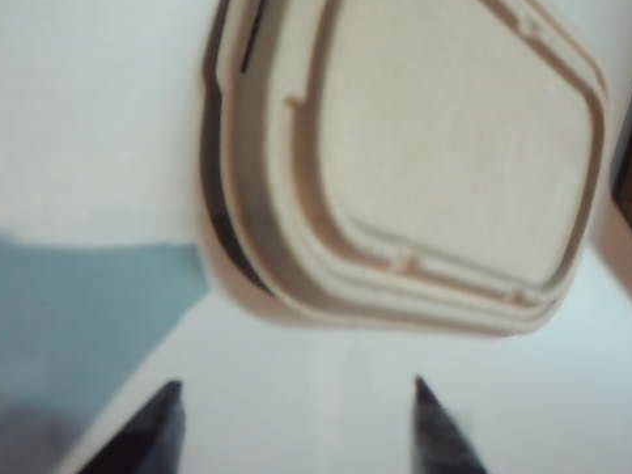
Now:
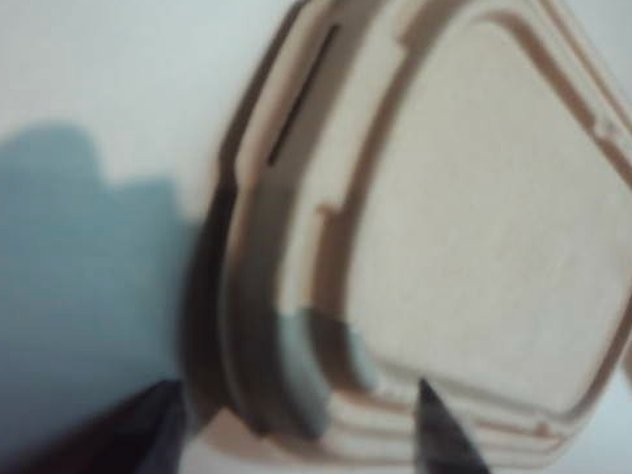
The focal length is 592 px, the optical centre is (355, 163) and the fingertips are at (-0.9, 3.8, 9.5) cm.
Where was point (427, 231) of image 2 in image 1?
[382, 121]
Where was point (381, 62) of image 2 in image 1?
out of view
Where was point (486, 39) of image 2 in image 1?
out of view
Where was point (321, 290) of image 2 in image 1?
[300, 165]
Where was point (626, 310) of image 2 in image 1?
[583, 193]
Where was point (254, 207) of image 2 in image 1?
[236, 105]
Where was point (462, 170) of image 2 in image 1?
[404, 69]
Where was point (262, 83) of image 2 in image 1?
[225, 10]
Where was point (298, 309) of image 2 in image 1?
[284, 179]
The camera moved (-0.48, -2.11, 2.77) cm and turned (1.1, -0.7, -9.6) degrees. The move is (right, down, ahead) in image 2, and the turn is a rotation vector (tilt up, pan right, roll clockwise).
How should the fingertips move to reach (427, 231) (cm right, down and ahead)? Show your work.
In image 1: (382, 121)
Lens distortion: small
Corrected for the turn = (382, 121) rotated by (-1.1, 0.7, 9.6) degrees = (395, 138)
Shift in y = 138 − 231 = -93 px
Pixels from centre = 138 − 163 = -25 px
Depth = (focal length × move down − pixels from centre × move ahead) / shift = (592 × (-2.11) − (-25) × 2.77) / (-93) = (-1249.12 − (-69.25)) / (-93) = -1179.87 / (-93) = 12.7 cm
Right of the camera = (x − centre x) × depth / focal length = (427 − 355) × 12.7 / 592 = 1.5 cm
Down from the camera = (y − centre y) × depth / focal length = (231 − 163) × 12.7 / 592 = 1.5 cm
Offset = (right, down, depth) − fingertips = (1.5, 1.5, 12.7) − (-0.9, 3.8, 9.5) = (2.4, -2.3, 3.2) cm
Would closing now pinch that exact spot? no
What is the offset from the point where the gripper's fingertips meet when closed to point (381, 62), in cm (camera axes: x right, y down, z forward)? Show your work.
In image 1: out of view, so can't triangulate
Depth ≈ 10.7 cm
Right of the camera = (x − centre x) × depth / focal length = (381 − 355) × 10.7 / 592 = 0.5 cm
Down from the camera = (y − centre y) × depth / focal length = (62 − 163) × 10.7 / 592 = -1.8 cm
Offset = (right, down, depth) − fingertips = (0.5, -1.8, 10.7) − (-0.9, 3.8, 9.5) = (1.4, -5.6, 1.2) cm
Would closing now pinch that exact spot? no
